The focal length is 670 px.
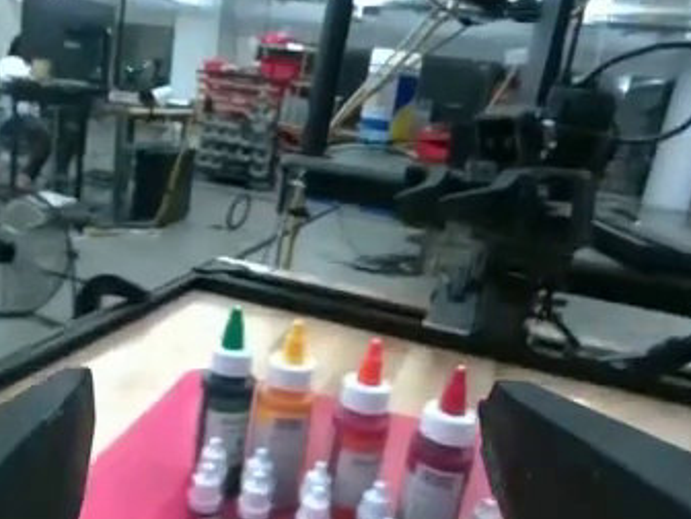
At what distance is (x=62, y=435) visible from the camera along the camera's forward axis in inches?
3.19

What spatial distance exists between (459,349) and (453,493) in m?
0.531

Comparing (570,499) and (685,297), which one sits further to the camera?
(685,297)

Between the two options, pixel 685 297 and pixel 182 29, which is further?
pixel 182 29

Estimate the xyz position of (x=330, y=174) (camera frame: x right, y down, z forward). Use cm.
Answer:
(-3.0, -14.3, 114.5)

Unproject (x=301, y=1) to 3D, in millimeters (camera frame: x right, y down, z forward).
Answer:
(-345, -1914, 5025)

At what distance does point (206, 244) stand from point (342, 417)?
3.653m

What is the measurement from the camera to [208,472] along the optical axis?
0.365 meters

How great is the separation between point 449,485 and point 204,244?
12.122 ft

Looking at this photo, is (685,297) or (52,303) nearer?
(685,297)

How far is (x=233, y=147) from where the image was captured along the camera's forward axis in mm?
4801

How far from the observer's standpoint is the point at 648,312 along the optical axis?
118.2cm

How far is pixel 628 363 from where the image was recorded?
881 millimetres

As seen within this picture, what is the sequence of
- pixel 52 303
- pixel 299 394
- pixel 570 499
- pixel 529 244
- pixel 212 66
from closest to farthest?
1. pixel 570 499
2. pixel 299 394
3. pixel 529 244
4. pixel 52 303
5. pixel 212 66

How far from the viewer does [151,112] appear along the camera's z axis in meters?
4.156

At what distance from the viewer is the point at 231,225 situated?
14.425ft

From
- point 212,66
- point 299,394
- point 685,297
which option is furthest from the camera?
point 212,66

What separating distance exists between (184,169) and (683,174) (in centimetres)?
327.2

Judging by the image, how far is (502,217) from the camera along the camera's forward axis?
72.4cm

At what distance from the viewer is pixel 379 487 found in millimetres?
376

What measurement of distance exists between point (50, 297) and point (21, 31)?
6.106 ft

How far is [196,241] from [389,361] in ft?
10.789

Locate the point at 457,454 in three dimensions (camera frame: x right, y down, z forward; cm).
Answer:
(5.9, 10.6, 37.3)
